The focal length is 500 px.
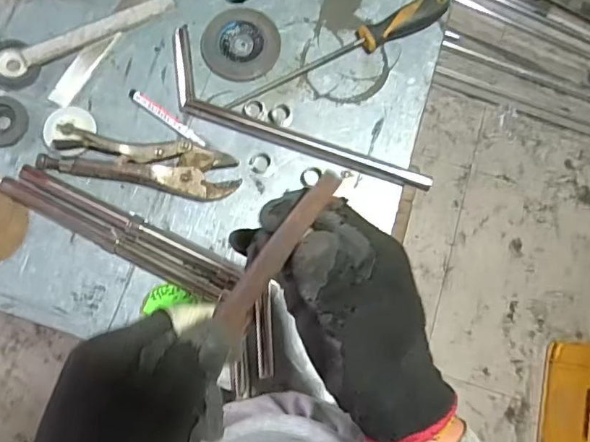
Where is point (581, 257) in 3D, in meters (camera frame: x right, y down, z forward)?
(0.868, 0.109, 1.535)

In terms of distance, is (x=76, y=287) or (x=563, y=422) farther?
(x=563, y=422)

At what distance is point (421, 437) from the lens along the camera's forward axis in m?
0.301

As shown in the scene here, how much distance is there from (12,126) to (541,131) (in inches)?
59.92

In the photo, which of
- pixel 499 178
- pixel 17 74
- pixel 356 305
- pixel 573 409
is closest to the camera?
pixel 356 305

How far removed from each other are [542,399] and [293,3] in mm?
1307

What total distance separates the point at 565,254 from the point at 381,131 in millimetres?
1188

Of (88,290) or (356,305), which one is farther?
(88,290)

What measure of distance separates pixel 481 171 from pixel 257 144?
113.8 cm

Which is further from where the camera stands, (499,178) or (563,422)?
(499,178)

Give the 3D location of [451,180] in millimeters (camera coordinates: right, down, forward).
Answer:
(484, -126, 1550)

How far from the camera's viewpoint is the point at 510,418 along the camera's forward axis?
4.677ft

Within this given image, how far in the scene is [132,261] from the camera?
1.788 ft

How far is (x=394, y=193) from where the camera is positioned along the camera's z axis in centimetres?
58.2

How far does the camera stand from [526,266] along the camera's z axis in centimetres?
150.4

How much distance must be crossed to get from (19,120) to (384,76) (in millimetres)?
441

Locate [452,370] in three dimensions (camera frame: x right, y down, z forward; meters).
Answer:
(0.446, 0.423, 1.441)

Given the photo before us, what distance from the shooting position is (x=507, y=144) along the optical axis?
5.159 ft

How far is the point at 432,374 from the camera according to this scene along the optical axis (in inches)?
12.52

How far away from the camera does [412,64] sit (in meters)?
0.619

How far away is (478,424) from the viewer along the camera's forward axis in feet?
4.576

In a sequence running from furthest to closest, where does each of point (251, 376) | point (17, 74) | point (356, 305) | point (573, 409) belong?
point (573, 409)
point (17, 74)
point (251, 376)
point (356, 305)

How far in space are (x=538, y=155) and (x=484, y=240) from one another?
1.096ft
